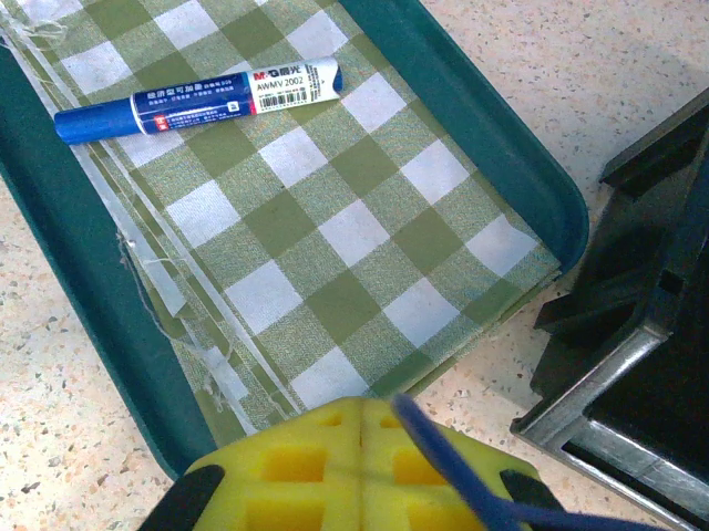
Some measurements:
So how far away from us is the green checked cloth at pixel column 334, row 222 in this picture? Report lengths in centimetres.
Its depth is about 19.9 centimetres.
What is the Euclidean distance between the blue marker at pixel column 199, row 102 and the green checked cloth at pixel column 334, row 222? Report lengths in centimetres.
Around 8.0 centimetres, point to point.
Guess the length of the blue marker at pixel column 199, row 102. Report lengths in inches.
I'd put the blue marker at pixel column 199, row 102 at 5.1 inches.
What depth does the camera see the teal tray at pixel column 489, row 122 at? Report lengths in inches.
It's about 8.9 inches away.
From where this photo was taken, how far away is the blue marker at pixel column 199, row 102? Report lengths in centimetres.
I'd estimate 19.2 centimetres.
